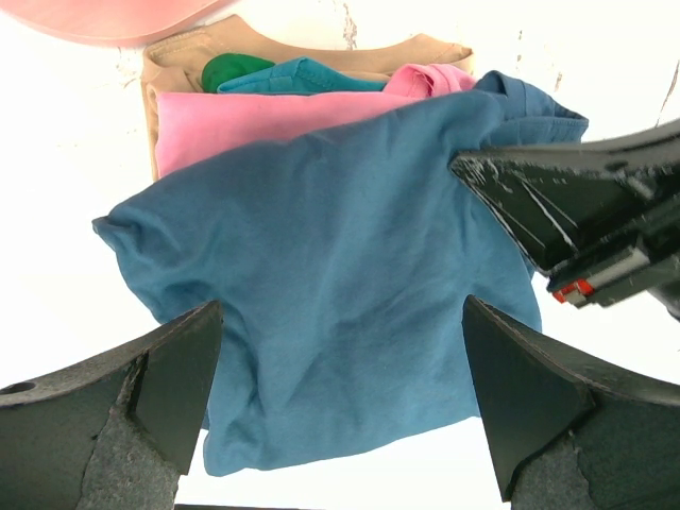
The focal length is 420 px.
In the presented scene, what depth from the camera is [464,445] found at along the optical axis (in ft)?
1.36

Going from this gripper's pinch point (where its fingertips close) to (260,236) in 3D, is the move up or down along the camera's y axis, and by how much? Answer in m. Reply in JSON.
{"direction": "up", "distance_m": 0.028}

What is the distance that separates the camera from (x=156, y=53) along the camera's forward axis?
0.27 meters

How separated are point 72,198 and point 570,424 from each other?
0.30 m

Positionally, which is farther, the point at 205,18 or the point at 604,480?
the point at 205,18

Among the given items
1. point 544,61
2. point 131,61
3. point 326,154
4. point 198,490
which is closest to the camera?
point 326,154

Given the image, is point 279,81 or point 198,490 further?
point 198,490

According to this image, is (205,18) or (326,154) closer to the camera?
(326,154)

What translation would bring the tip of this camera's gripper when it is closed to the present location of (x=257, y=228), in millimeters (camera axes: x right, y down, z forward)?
(-39, -31, 41)

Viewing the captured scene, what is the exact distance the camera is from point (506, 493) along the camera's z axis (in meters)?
0.11

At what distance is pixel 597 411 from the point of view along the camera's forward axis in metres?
0.07

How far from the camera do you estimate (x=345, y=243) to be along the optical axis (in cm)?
20.9

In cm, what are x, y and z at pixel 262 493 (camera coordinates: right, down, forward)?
(-7.1, 20.3, 35.4)

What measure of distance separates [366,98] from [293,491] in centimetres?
32.7

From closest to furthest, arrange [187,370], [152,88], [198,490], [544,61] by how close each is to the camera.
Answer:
[187,370] → [152,88] → [198,490] → [544,61]

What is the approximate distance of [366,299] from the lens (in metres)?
0.23

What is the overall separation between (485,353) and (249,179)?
125 mm

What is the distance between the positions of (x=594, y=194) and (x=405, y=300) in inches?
4.23

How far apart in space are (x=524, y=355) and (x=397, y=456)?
1.108ft

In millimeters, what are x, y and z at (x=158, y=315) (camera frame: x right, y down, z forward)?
(-87, 27, 192)

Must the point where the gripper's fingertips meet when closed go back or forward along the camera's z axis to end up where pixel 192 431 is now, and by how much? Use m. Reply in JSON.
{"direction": "back", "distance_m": 0.031}

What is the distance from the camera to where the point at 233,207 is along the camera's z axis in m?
0.19

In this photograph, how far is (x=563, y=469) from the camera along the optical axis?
8.0 cm

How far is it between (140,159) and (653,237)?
29.8cm

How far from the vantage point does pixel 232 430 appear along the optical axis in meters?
0.22

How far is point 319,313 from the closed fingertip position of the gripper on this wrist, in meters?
0.07

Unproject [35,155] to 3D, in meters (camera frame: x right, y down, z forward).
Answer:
(-0.197, -0.064, 0.262)
